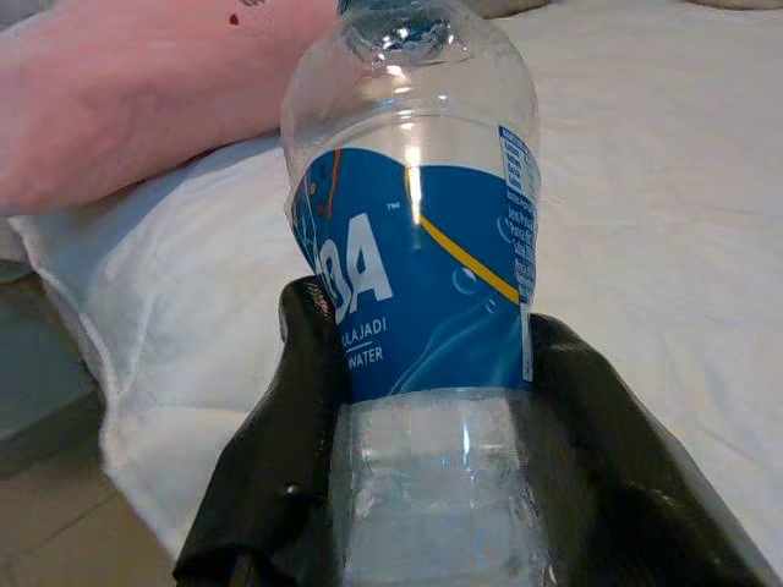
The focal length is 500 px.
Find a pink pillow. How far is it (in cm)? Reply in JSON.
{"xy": [120, 88], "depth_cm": 37.9}
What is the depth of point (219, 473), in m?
0.06
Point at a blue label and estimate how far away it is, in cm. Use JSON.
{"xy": [420, 251], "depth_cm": 7.8}
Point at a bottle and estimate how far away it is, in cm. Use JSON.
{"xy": [411, 109], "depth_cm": 9.1}
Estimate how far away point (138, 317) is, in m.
0.35
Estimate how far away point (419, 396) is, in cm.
7.2
